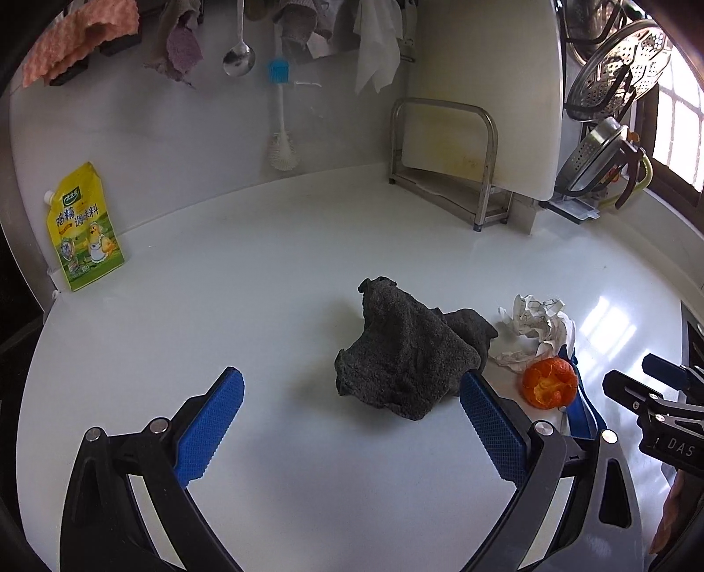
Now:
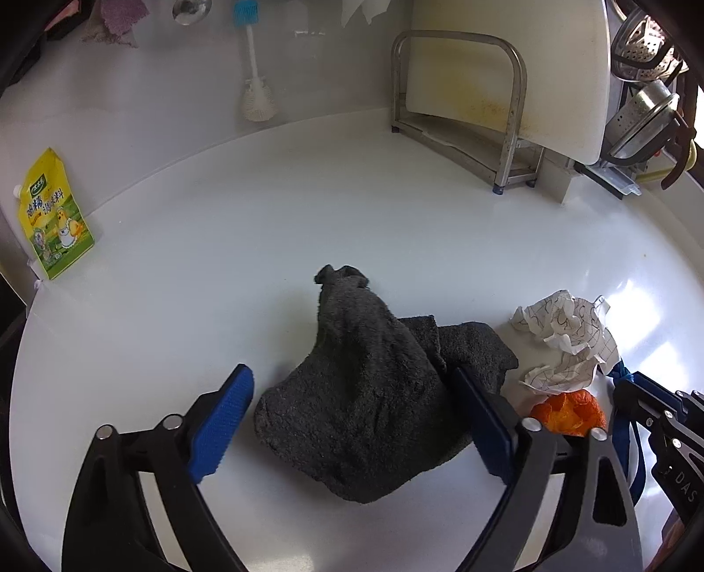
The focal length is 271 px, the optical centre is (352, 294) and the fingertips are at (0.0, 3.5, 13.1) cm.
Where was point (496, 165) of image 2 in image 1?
[476, 209]
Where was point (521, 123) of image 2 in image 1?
[493, 174]
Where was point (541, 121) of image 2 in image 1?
[509, 171]
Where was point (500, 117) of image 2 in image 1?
[478, 170]
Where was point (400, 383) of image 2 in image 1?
[427, 337]
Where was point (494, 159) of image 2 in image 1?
[474, 204]
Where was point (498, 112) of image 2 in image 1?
[476, 166]
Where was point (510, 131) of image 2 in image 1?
[485, 181]
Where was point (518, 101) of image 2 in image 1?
[491, 157]
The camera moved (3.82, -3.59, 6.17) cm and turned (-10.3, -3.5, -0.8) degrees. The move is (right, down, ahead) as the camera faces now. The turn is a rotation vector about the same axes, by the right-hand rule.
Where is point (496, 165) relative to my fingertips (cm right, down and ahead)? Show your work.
Match in image 1: (476, 209)
Lens distortion: too large to triangulate
Depth by eye ≈ 23.5 cm
Right of the camera ≈ 15.5 cm
Down from the camera ≈ -13.8 cm
Offset = (right, down, depth) − fingertips = (15.5, -13.8, 23.5) − (0.0, 3.5, 13.1) = (15.5, -17.3, 10.4) cm
Is that point where the fingertips would close? no
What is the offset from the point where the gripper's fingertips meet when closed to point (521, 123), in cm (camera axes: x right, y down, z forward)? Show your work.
Match in image 1: (493, 174)
Lens distortion: too large to triangulate
Depth by eye ≈ 17.7 cm
Right of the camera ≈ 15.7 cm
Down from the camera ≈ -15.9 cm
Offset = (right, down, depth) − fingertips = (15.7, -15.9, 17.7) − (0.0, 3.5, 13.1) = (15.7, -19.4, 4.6) cm
Is that point where the fingertips would close? no
